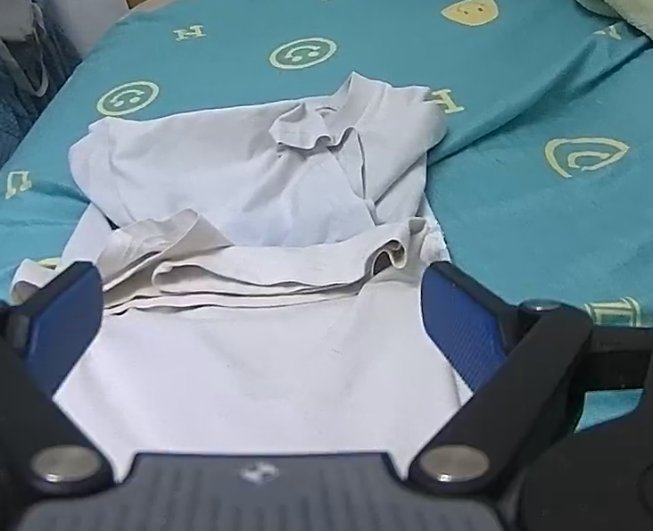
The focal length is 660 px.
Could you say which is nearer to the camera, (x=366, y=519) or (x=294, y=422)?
(x=366, y=519)

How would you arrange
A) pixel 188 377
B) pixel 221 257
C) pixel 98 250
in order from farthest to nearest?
pixel 98 250
pixel 221 257
pixel 188 377

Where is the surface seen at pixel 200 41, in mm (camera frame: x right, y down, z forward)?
(-160, -282, 797)

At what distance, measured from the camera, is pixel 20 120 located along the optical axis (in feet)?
3.361

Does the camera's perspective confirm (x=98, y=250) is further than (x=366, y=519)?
Yes

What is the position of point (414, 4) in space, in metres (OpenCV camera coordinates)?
(0.111, -0.312, 0.755)

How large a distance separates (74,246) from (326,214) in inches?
6.92

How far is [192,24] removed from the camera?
86.3cm

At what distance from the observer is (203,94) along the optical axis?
65.8 centimetres

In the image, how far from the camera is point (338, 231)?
40.1 centimetres

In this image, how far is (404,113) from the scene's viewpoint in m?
0.472

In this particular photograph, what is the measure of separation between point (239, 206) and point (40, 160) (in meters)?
0.280

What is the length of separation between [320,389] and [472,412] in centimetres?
24.4

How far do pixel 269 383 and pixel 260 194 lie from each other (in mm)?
169

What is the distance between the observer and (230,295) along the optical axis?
365 mm

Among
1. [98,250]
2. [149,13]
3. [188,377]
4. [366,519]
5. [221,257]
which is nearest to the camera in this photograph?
[366,519]

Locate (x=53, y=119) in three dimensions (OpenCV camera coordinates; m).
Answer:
(-0.313, -0.160, 0.700)

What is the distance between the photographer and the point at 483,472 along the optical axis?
0.063m

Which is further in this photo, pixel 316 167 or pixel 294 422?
pixel 316 167

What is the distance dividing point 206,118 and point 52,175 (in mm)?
178

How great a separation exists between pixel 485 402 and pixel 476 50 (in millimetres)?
613

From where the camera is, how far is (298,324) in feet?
1.139

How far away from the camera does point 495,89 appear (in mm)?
558
